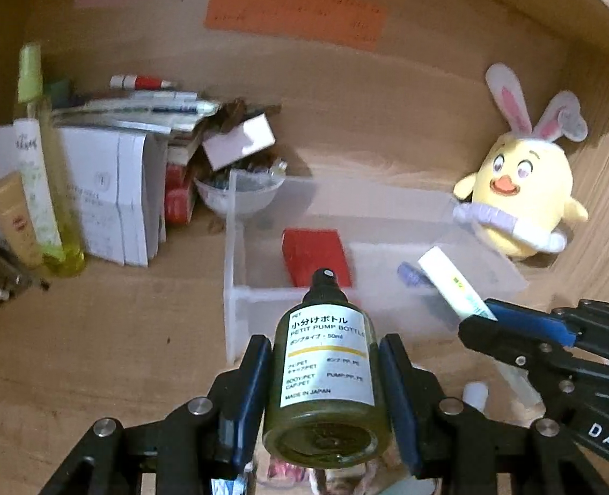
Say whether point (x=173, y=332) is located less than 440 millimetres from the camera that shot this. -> yes
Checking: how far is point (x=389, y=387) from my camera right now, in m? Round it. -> Approximately 0.09 metres.
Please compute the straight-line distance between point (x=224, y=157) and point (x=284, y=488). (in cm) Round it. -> They're about 30 centimetres apart.
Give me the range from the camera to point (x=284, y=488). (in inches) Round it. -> It's roughly 6 inches from the lens.
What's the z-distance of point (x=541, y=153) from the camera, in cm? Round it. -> 33 centimetres from the camera.
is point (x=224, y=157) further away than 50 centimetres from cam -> no
